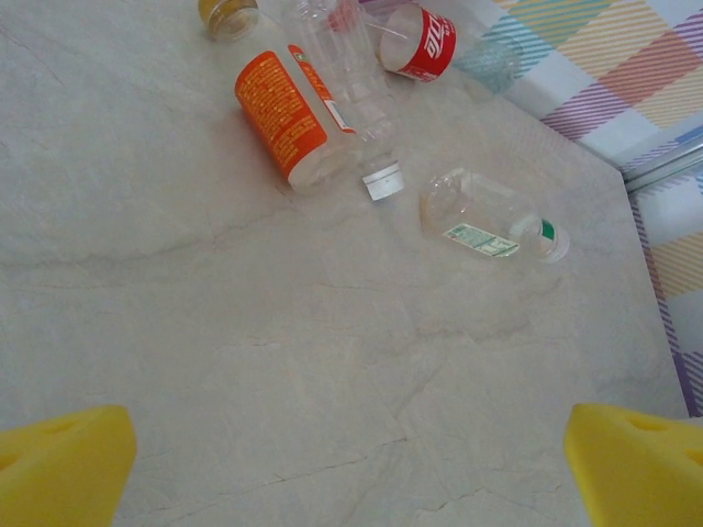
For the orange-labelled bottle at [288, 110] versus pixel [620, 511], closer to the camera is pixel [620, 511].
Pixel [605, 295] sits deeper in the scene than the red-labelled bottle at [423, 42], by 13.9 centimeters.
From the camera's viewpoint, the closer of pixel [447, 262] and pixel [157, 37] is pixel [157, 37].
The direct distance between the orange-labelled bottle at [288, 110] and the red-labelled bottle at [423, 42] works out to 19.5 centimeters.
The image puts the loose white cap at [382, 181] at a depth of 34.6 centimeters.
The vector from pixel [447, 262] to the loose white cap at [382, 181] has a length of 10.3 centimeters.
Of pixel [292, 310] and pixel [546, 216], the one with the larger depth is pixel [546, 216].
